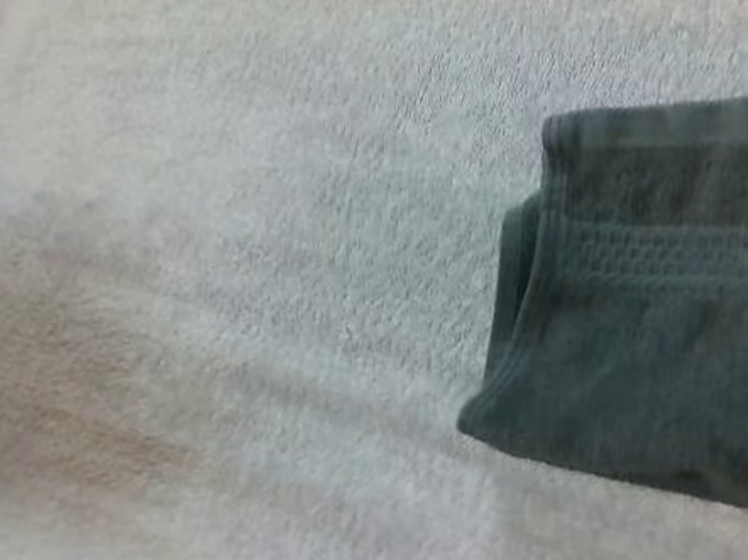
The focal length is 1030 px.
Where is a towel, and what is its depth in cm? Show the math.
Location: (696, 334)
Opposite edges: (658, 485), (744, 99)
Span in pixels = √((744 − 658)² + (485 − 99)²) = 395 px
Actual span ≈ 15.3 cm
Depth = focal length × actual span ÷ span in pixels = 1030 × 15.3 ÷ 395 = 39.9 cm
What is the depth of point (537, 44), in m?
0.46
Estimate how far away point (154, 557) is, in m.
0.49
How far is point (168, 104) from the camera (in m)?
0.57
